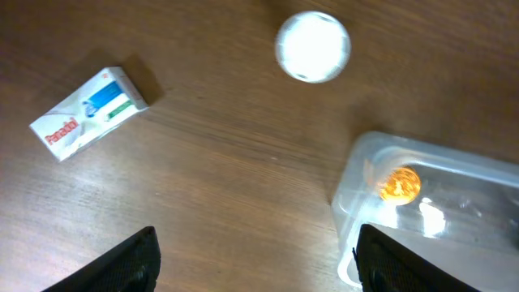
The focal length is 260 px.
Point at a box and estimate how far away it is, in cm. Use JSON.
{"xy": [107, 101], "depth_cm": 26.7}
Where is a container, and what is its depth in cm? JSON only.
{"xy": [456, 225], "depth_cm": 31.9}
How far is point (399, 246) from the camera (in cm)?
7.5
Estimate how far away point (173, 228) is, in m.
0.35
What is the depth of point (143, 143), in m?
0.31
